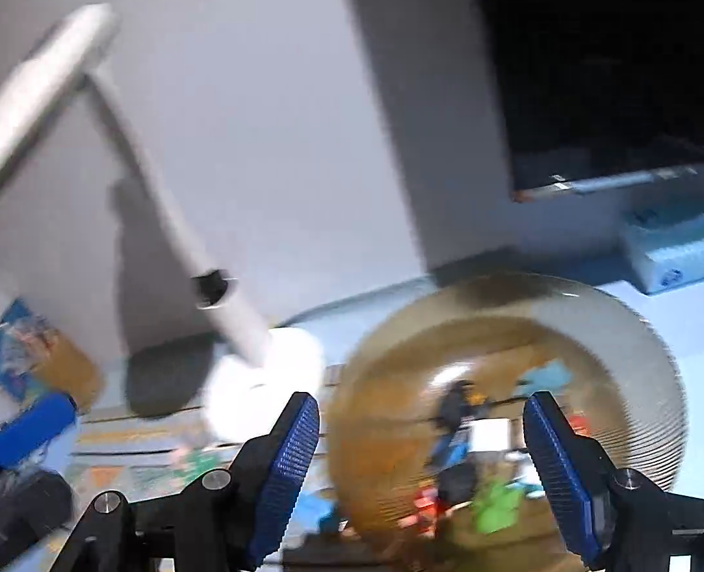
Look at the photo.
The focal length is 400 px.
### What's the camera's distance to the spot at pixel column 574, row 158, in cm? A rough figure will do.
25 cm

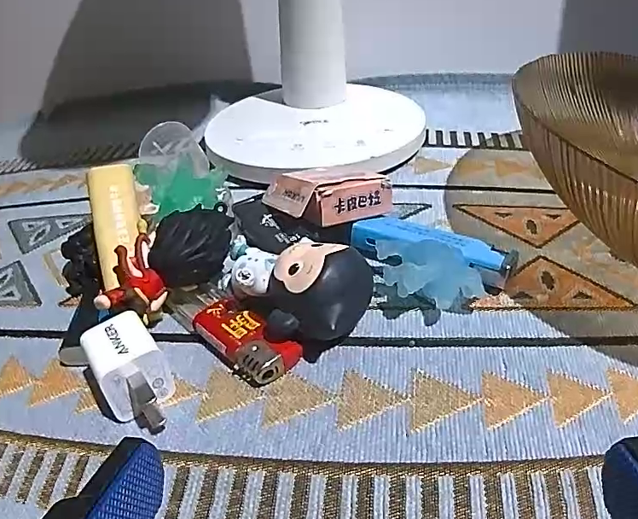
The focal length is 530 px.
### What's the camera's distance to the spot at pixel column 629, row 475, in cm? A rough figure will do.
8 cm

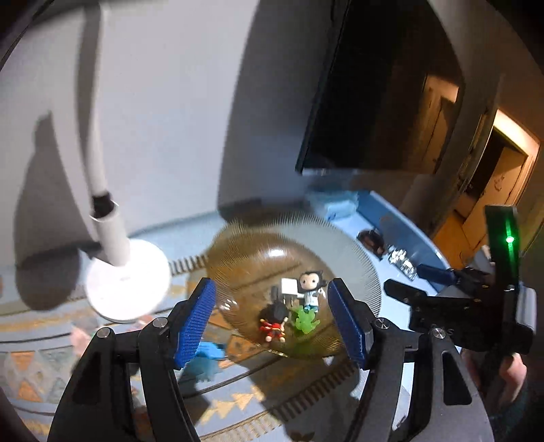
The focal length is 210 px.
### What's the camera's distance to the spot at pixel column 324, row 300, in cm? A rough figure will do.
34 cm

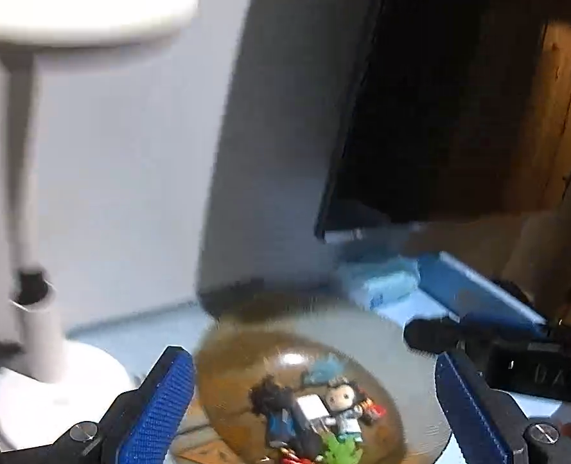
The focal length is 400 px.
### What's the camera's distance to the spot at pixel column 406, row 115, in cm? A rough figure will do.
41 cm

